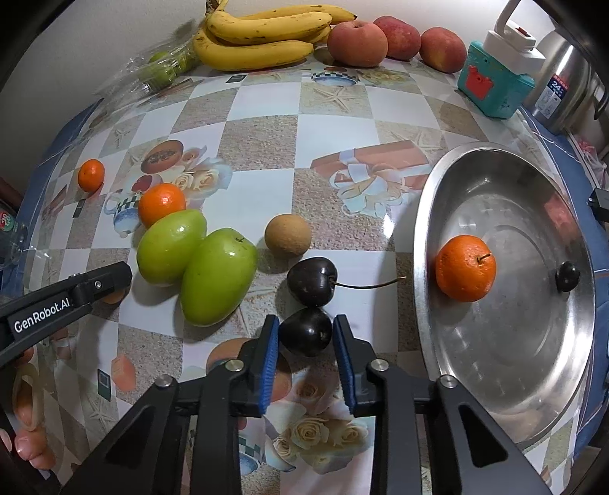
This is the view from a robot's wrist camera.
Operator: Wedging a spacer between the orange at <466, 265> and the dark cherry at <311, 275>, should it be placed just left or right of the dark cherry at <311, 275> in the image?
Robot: Right
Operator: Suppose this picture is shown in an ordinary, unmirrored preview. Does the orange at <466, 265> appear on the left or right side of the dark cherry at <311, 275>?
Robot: Right
